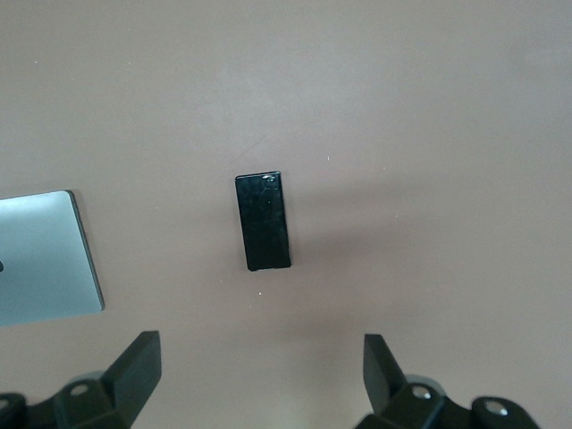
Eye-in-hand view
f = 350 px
The point at (351, 276) or the point at (371, 398), which one's closer?
Options: the point at (371, 398) | the point at (351, 276)
the point at (371, 398)
Give me the depth of the point at (154, 394).
Options: 37.2in | 24.7in
24.7in
Roughly how far is the point at (351, 276) from the point at (393, 208) in the actual scene?
Options: 8.2in | 13.0in | 3.3in | 5.2in
5.2in
